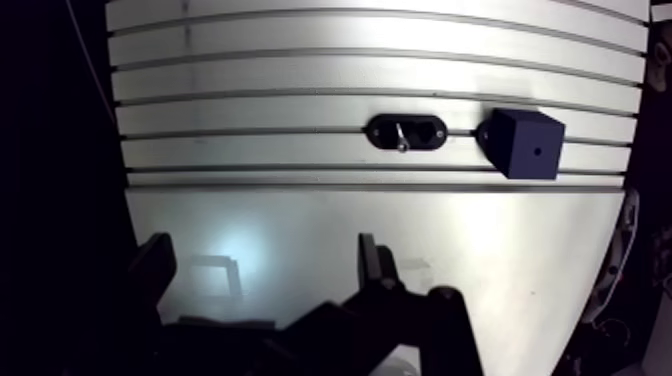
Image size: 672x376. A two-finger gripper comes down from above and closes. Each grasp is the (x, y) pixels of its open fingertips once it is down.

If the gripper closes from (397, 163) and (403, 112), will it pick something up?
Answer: Yes

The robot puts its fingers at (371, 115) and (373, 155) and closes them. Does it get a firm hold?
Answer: No

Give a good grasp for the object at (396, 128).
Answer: [[398, 165], [414, 114]]

